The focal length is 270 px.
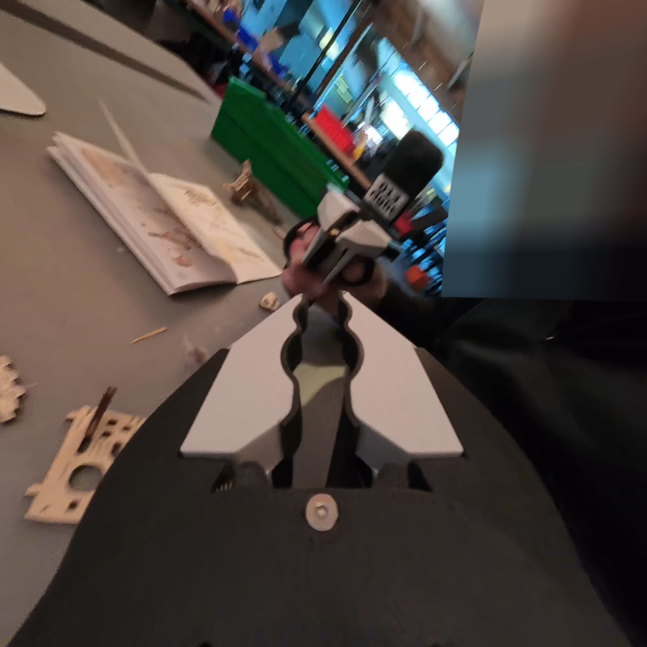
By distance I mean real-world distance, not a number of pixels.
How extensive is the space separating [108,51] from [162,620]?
71.3 centimetres

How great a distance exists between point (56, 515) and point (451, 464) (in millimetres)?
155

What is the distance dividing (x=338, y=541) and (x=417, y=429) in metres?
0.032

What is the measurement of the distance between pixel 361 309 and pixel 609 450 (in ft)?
0.574

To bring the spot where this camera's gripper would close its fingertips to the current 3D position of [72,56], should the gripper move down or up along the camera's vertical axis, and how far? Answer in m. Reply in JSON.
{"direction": "up", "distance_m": 0.333}

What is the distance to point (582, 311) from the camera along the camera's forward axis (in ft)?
0.739

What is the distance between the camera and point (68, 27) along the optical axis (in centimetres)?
39.7

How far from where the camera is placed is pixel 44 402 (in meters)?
0.133

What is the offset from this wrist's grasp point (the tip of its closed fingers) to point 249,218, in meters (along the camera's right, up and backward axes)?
(-0.114, 0.146, -0.268)

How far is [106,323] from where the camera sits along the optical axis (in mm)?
176

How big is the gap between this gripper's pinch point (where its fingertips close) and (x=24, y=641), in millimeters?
135

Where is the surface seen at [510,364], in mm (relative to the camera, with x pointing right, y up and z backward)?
(163, -35, -237)

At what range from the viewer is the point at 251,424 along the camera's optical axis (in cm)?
6.9

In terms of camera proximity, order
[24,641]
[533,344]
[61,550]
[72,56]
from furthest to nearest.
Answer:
1. [72,56]
2. [533,344]
3. [61,550]
4. [24,641]

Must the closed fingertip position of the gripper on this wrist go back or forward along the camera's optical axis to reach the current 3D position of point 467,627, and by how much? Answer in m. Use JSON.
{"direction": "back", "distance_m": 0.114}

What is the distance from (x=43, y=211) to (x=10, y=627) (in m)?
0.230

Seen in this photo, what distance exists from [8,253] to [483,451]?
256 millimetres

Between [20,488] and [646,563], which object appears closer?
[20,488]

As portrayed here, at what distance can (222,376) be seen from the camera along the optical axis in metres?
0.083

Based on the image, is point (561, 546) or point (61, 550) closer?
point (561, 546)

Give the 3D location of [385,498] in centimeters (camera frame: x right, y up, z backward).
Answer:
(1.2, -3.3, -5.1)

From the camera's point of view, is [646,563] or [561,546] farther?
[646,563]

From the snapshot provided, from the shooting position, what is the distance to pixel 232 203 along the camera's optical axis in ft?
1.340

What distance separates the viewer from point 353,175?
5.701ft

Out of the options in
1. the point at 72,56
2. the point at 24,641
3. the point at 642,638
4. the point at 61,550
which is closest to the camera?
the point at 24,641

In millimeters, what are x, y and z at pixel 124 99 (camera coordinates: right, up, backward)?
(-277, 311, -377)

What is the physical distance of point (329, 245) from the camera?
24.1 cm
